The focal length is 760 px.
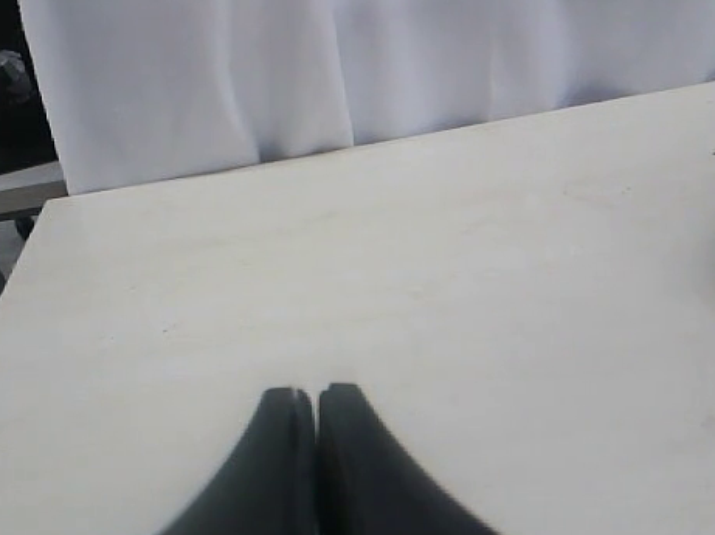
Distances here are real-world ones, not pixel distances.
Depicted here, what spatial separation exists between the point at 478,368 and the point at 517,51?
35.4 centimetres

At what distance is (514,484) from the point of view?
343 millimetres

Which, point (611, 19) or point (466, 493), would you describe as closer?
point (466, 493)

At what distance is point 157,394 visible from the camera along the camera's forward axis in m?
0.426

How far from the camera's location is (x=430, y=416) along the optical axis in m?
0.385

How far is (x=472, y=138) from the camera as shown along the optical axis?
66.7 centimetres

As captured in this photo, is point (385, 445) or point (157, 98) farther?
point (157, 98)

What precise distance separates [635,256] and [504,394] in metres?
0.149

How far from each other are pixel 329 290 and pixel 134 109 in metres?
0.271

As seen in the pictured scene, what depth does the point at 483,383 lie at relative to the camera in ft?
1.313

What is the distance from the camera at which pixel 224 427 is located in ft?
1.302

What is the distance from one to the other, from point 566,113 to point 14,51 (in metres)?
0.541

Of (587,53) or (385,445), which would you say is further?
(587,53)

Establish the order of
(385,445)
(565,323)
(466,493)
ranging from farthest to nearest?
(565,323) → (466,493) → (385,445)

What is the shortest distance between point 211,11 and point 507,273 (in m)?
0.317

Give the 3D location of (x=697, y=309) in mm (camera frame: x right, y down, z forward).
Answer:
(184, 23, 432)

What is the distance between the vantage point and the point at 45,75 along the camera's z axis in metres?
0.616

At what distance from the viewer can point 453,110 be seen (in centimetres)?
68.7

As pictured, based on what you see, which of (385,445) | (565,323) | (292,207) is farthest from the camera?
(292,207)

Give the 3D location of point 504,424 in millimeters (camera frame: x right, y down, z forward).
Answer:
(71, 76, 375)

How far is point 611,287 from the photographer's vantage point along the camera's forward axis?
1.504 feet

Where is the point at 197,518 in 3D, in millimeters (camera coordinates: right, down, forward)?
(-16, 26, 77)

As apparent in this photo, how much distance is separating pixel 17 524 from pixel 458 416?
21.9cm
